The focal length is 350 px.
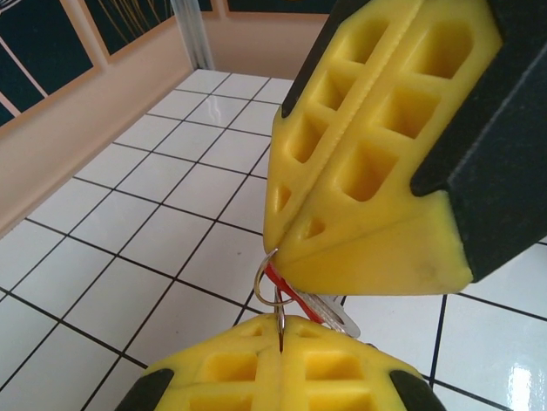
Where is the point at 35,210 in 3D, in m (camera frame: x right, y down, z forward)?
(-0.382, 0.008, 0.547)

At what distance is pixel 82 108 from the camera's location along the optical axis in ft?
2.074

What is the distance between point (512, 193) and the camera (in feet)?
0.199

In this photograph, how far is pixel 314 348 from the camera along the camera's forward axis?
2.83 inches

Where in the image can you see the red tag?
[288, 290]

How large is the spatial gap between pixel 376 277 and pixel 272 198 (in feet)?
0.096

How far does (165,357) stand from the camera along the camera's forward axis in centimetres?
36.3

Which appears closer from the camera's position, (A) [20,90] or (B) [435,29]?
(B) [435,29]

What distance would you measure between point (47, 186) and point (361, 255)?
2.214 ft

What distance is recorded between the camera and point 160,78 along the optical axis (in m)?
0.788

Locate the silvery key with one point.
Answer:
(338, 316)

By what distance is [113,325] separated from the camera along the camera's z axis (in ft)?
1.298

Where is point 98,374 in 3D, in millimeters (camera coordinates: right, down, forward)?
(-184, 178, 359)

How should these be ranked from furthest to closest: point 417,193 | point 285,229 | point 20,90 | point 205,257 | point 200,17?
1. point 200,17
2. point 20,90
3. point 205,257
4. point 285,229
5. point 417,193

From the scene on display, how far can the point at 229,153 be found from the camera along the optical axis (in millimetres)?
588

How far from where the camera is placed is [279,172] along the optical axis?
82 mm

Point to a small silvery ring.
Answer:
(260,276)

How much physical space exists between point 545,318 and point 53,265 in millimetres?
588

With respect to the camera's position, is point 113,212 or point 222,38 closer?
point 113,212

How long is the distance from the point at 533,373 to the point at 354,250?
361 millimetres
